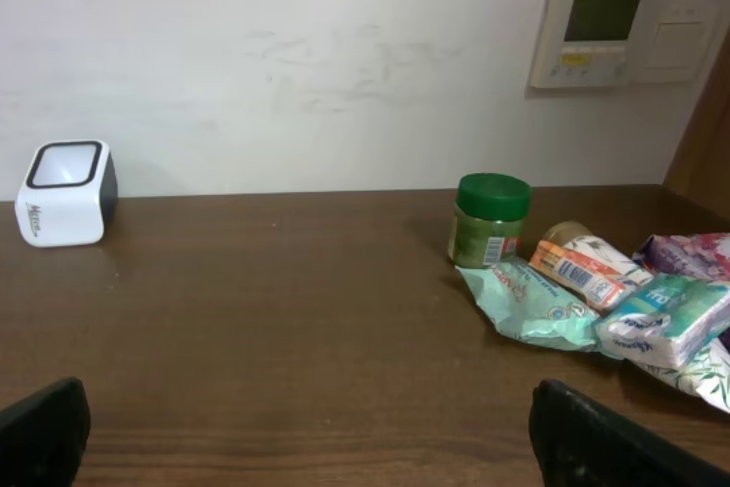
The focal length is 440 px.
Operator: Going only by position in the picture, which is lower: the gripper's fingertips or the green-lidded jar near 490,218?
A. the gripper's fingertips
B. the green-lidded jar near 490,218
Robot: A.
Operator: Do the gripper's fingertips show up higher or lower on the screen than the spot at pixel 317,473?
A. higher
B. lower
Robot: A.
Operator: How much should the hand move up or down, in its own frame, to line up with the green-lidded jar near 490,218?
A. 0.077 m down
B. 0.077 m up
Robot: A.
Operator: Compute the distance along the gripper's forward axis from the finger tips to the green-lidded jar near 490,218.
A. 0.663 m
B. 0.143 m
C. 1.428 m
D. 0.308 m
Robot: D.
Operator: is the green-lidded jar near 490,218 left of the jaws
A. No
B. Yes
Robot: A.
